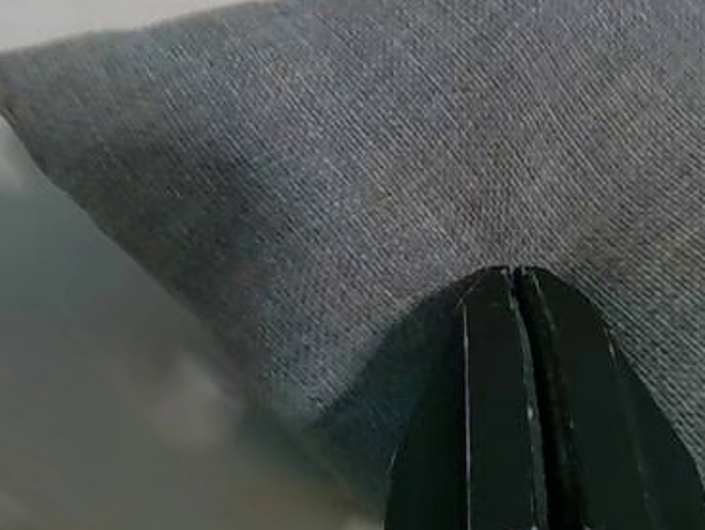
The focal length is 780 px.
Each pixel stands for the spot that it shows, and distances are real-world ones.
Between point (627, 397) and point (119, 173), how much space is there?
7.1cm

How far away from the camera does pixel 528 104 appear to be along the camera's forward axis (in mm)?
105

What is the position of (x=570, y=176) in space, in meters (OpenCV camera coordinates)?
(0.030, -0.012, 0.103)

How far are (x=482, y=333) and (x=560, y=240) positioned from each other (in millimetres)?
23

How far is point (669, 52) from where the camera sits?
0.105 meters

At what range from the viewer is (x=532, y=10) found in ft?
0.353

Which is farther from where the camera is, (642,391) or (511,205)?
(511,205)

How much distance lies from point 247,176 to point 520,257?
0.037 metres

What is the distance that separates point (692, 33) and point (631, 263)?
0.036m

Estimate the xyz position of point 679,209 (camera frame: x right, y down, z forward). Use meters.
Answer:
(0.044, -0.007, 0.101)

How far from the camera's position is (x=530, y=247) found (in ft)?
0.335

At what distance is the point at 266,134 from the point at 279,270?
18mm

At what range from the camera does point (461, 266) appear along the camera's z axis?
0.335 ft

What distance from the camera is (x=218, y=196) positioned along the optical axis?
0.104m

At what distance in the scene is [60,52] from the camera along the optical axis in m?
0.115

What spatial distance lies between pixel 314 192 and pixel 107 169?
29 millimetres

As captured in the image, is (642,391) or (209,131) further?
(209,131)

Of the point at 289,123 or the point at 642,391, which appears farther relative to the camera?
the point at 289,123

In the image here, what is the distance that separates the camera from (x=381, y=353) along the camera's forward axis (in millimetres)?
102

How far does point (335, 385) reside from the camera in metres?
0.104

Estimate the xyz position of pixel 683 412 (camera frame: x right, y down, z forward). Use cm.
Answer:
(4.3, 1.9, 9.8)
